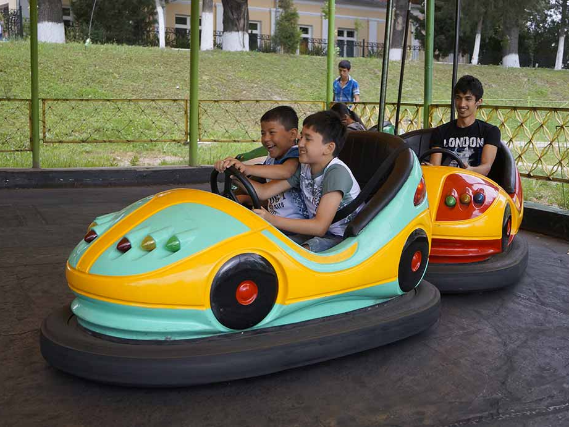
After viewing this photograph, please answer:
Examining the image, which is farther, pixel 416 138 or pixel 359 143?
pixel 416 138

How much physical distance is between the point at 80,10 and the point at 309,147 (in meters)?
20.5

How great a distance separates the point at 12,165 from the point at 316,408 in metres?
6.68

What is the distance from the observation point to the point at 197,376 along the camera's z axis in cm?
202

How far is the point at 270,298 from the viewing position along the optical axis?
2.18 meters

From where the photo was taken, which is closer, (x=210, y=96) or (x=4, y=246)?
(x=4, y=246)

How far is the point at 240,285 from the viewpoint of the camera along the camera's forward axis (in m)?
2.12

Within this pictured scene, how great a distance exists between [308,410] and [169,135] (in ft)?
36.3

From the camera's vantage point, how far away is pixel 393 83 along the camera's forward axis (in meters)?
19.1

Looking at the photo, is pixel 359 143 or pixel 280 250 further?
pixel 359 143

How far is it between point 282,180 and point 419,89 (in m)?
16.7

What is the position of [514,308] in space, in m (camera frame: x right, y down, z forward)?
(1.00, 0.42, 3.06)

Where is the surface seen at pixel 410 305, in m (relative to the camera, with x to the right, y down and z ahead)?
(0.46, 0.34, 2.58)

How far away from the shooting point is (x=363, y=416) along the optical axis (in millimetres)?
1991

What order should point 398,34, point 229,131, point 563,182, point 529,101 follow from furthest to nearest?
1. point 398,34
2. point 529,101
3. point 229,131
4. point 563,182

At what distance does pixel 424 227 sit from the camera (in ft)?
8.98

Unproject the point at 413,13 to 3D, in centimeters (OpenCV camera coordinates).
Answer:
(491, -765, 2683)

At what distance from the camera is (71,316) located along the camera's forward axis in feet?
7.62

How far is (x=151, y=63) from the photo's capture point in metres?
17.5

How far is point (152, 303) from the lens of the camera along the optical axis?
2.05 meters

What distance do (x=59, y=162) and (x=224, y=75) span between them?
9.34 m

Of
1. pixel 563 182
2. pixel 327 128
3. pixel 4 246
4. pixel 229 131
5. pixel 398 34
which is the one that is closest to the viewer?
pixel 327 128

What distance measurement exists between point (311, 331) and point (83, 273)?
2.42 feet
